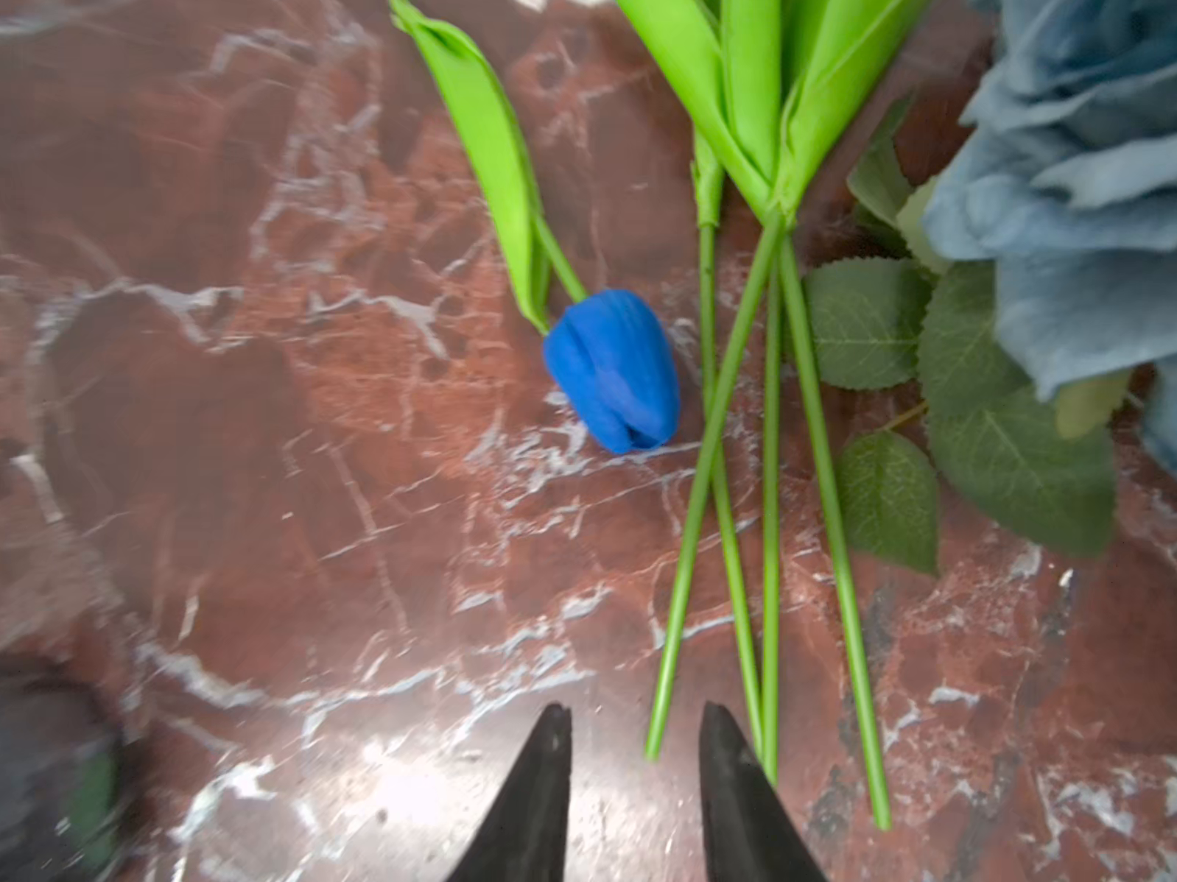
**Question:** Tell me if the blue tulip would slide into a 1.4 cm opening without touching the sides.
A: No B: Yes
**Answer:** A

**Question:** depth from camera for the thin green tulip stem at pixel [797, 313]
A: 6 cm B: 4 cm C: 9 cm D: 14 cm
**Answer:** D

